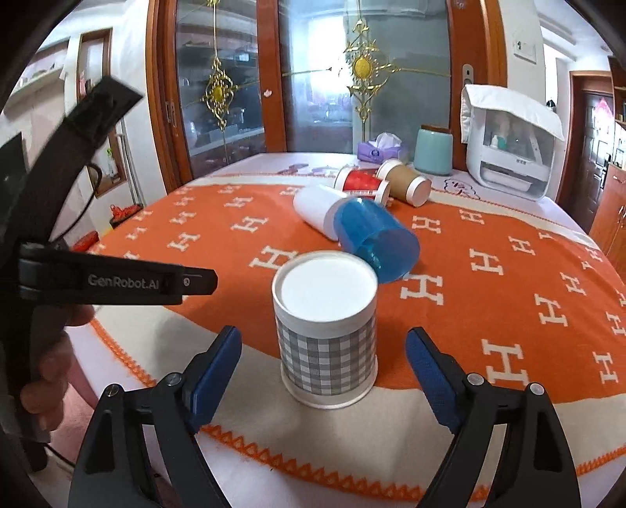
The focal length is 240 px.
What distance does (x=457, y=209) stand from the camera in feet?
1.305

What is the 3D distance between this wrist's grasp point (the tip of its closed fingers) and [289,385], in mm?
59

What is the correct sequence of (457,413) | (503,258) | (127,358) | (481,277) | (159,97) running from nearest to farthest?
(457,413) → (127,358) → (481,277) → (503,258) → (159,97)

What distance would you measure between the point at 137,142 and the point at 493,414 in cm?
183.5

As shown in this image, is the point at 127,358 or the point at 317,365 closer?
the point at 317,365

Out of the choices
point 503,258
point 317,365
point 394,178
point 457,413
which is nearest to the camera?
point 457,413

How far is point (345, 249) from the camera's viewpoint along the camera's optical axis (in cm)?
25.0

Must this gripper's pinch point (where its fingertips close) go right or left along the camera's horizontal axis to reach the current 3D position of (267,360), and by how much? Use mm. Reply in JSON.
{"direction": "left", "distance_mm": 46}

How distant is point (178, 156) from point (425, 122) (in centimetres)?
128.9

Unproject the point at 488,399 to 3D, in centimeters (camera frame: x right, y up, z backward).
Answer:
(5.6, -4.5, -5.8)

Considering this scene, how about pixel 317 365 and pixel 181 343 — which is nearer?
pixel 317 365

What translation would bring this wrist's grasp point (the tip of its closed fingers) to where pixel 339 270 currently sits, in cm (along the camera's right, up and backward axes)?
(0.7, 3.5, -0.1)

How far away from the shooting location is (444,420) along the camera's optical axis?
6.7 cm

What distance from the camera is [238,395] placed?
15.4cm

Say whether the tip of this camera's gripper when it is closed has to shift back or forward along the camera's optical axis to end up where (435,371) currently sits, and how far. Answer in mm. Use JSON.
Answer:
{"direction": "back", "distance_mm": 48}

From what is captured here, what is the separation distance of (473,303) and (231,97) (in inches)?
46.20

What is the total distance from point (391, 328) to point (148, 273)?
0.186 m

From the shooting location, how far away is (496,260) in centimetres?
26.8

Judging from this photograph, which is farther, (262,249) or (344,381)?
(262,249)

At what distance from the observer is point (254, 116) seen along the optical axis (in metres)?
0.884

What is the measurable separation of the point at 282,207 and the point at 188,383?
37.8 cm

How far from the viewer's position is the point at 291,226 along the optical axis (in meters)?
0.354

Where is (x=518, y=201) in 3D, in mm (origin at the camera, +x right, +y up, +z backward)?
(524, 180, -468)

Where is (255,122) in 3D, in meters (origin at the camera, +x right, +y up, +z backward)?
(-0.308, 0.660, -0.905)

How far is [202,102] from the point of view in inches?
34.70

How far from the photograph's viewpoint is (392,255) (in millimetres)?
228

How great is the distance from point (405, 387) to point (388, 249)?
127 millimetres
